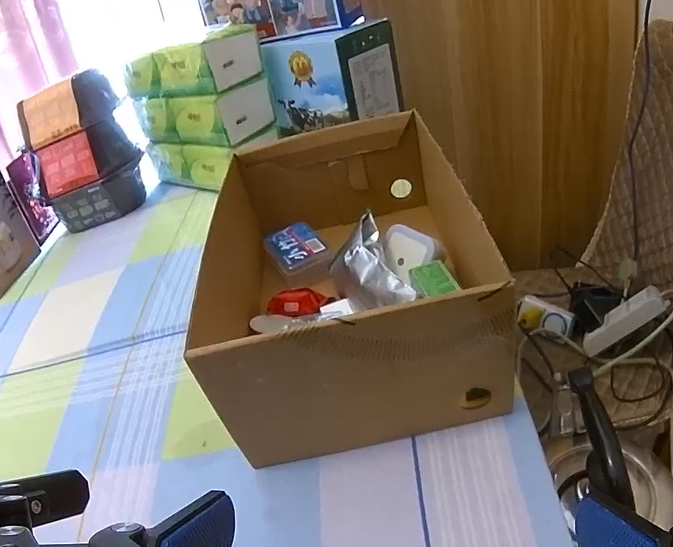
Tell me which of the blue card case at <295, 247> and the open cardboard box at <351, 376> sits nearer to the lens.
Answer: The open cardboard box.
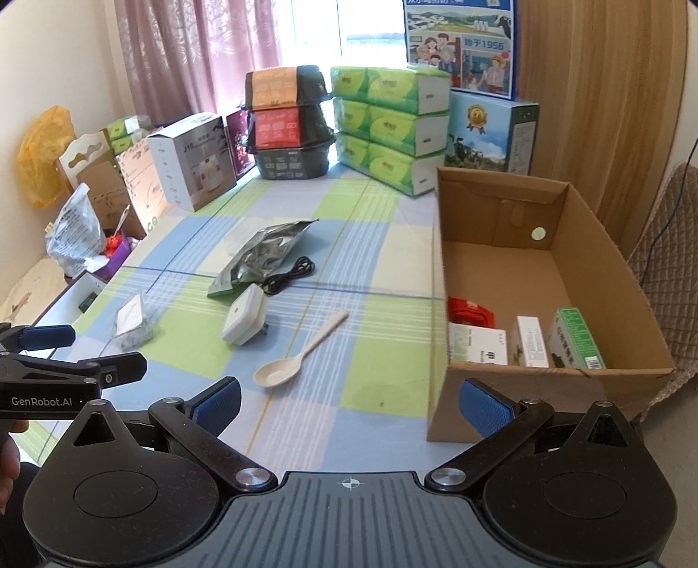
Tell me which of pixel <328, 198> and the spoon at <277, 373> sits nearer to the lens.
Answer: The spoon at <277, 373>.
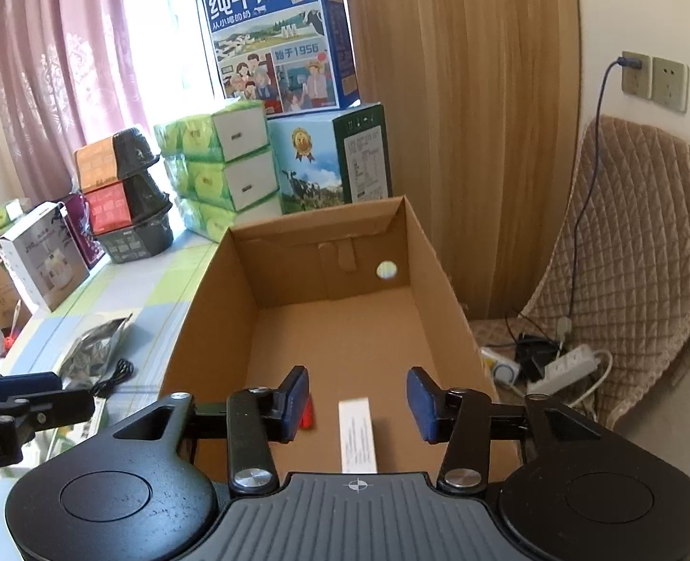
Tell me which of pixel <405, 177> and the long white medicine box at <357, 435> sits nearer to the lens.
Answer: The long white medicine box at <357, 435>.
